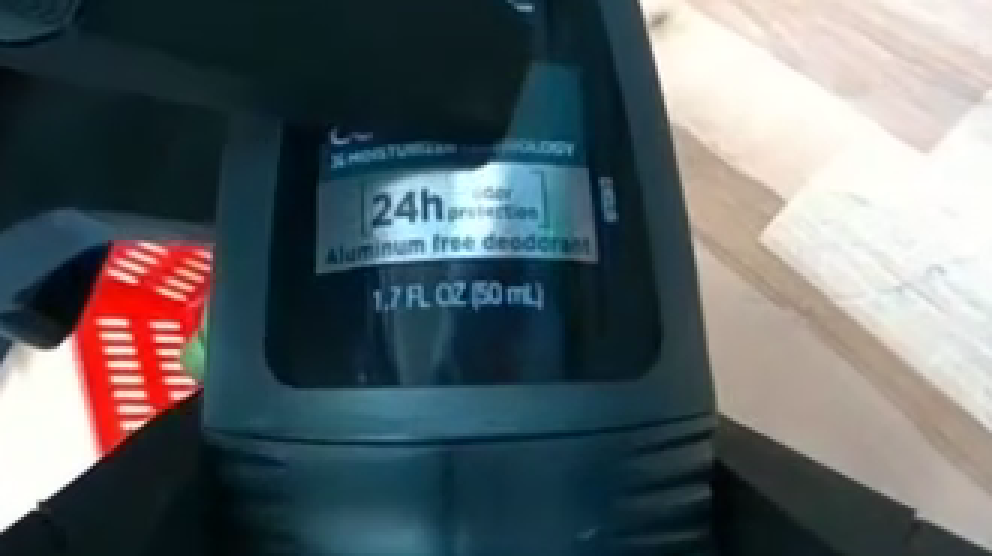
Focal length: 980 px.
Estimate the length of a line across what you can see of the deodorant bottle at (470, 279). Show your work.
Physical span ≈ 4.4 cm
Endpoints: (217, 279), (695, 279)
Span in pixels = 695 - 217 = 478 px
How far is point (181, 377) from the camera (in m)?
0.384
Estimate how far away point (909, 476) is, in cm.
24.4
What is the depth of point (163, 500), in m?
0.077
